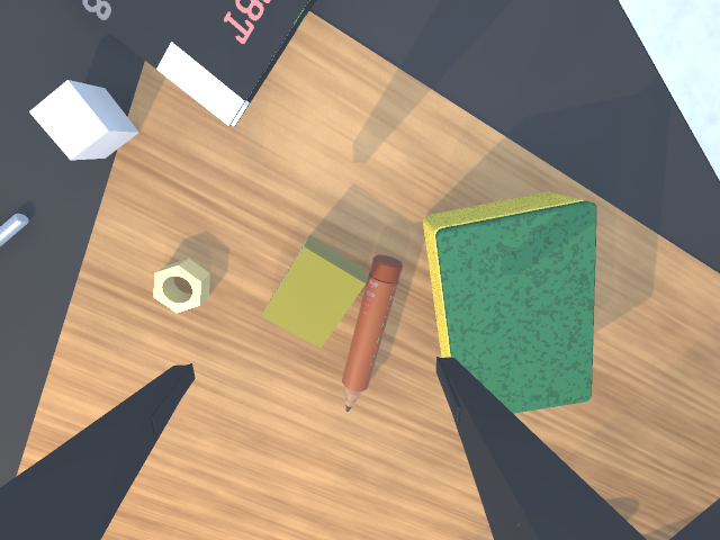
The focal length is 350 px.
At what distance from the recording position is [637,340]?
0.749ft

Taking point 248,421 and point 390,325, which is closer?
point 390,325

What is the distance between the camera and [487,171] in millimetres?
192

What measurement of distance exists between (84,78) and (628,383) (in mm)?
366

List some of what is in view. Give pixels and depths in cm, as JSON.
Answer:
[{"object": "marker", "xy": [370, 325], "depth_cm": 20.3}, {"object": "cube", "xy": [83, 120], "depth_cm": 15.9}, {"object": "block", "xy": [315, 293], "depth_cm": 18.9}, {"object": "nut", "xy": [174, 294], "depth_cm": 20.7}, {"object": "sponge", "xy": [518, 296], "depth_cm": 17.3}]

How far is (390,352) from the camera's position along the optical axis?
229 mm

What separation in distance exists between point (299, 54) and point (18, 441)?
32.1 cm

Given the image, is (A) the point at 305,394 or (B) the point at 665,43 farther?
(B) the point at 665,43

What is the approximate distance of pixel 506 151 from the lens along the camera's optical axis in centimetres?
18.9

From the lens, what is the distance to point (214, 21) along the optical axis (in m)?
0.160

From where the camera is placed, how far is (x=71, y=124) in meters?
0.160

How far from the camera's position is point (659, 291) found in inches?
8.54

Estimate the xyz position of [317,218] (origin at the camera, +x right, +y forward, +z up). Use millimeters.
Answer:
(-24, 200, 29)

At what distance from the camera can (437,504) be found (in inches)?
10.84

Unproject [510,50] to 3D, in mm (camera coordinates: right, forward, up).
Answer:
(74, 174, 108)

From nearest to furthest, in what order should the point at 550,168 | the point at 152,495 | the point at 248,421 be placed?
the point at 550,168
the point at 248,421
the point at 152,495

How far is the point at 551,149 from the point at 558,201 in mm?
38

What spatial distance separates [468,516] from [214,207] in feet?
0.971
